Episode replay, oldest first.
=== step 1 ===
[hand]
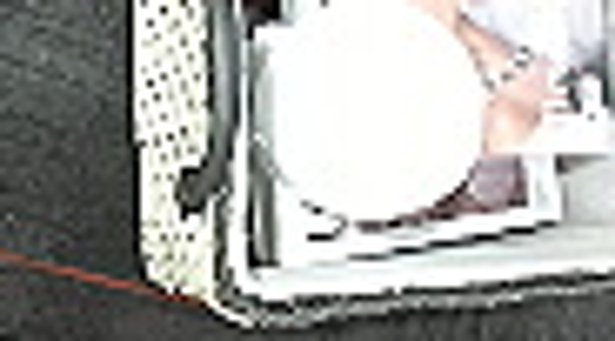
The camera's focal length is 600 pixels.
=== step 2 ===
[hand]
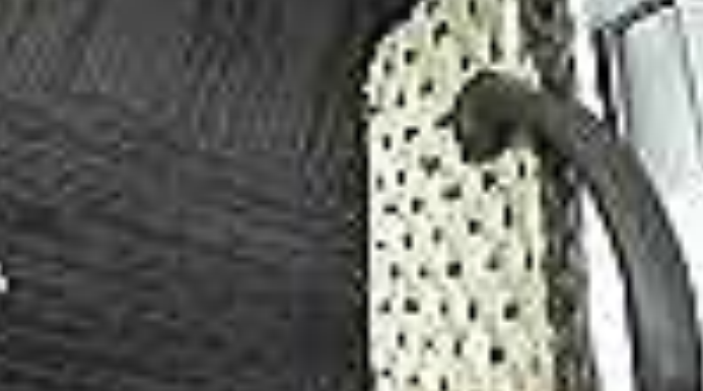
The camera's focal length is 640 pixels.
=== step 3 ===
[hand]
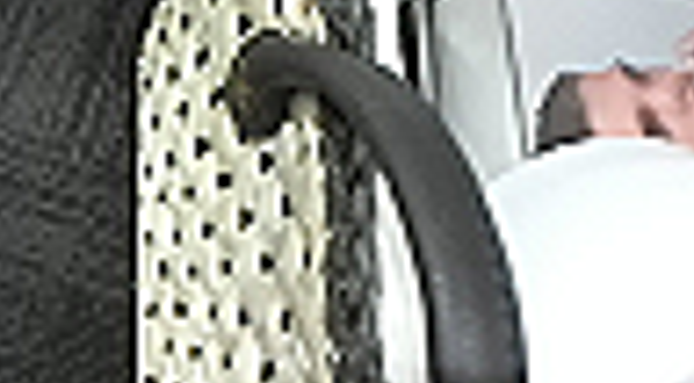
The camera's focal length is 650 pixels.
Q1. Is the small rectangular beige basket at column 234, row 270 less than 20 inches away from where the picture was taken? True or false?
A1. True.

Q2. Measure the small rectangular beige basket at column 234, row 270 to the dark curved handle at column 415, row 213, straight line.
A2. 4.4 inches.

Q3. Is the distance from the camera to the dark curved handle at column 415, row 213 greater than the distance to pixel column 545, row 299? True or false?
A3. False.

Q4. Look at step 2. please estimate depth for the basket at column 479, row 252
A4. 8.7 inches.

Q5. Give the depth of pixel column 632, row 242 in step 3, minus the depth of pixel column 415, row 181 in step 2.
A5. -3.8 inches.

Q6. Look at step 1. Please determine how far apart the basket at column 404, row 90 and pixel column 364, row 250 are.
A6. 5.7 inches.

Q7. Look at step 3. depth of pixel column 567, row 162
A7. 8.1 inches.

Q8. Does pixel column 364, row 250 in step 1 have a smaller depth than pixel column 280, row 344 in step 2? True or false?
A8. False.

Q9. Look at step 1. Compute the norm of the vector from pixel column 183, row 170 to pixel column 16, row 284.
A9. 6.8 inches.

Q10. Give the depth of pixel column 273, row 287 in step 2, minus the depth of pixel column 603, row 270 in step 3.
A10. 5.7 inches.

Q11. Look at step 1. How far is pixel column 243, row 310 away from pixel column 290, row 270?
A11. 3.2 inches.

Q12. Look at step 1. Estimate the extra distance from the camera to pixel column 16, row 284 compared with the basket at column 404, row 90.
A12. 2.5 inches.

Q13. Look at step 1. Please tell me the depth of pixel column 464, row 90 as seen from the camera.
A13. 15.0 inches.

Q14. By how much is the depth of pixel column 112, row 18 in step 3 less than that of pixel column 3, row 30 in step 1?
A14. 5.2 inches.

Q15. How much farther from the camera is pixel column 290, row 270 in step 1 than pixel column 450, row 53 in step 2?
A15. 6.6 inches.

